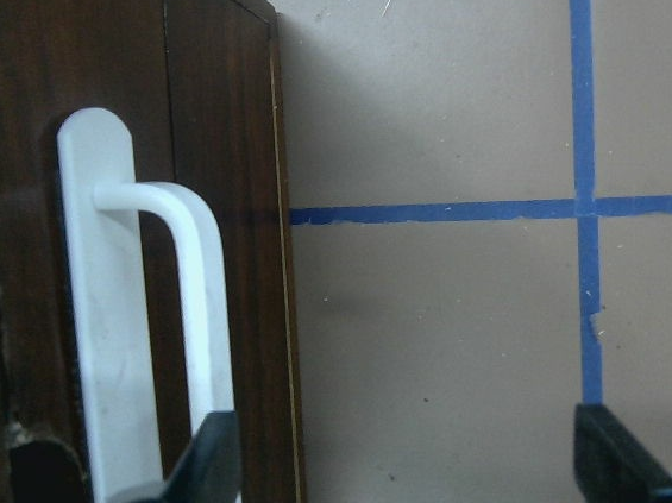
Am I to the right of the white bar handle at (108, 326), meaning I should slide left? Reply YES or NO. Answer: YES
